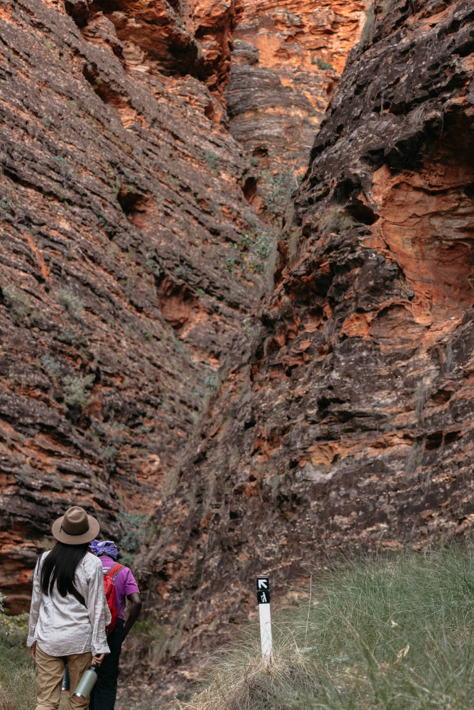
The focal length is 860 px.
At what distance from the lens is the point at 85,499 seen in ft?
35.8

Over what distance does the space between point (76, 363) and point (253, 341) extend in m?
3.01

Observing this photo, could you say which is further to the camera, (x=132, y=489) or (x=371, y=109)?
(x=132, y=489)

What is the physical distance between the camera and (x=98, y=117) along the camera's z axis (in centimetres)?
1730

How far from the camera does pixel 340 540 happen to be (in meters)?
7.08

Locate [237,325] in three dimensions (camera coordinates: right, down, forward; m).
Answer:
(0.00, -0.60, 17.55)

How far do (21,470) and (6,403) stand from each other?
92 cm

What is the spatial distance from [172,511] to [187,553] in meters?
1.30

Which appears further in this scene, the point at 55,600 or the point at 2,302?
the point at 2,302

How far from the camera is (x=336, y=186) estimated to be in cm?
898

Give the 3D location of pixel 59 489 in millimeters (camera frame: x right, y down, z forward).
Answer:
(-2164, 1629, 10501)

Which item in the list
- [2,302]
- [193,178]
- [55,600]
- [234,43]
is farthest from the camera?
[234,43]

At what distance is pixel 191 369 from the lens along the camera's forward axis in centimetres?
1558

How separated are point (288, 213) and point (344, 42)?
78.7 ft

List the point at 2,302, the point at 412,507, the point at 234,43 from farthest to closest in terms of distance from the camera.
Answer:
the point at 234,43 > the point at 2,302 > the point at 412,507

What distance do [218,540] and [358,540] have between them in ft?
7.33

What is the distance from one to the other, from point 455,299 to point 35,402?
5524 mm

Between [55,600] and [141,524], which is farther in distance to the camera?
[141,524]

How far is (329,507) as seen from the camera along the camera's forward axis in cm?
739

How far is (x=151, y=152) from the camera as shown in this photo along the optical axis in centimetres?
1883

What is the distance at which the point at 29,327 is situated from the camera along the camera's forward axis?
11.7 m

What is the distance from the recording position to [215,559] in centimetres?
863

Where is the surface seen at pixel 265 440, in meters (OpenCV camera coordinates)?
(0.28, 0.85, 8.69)
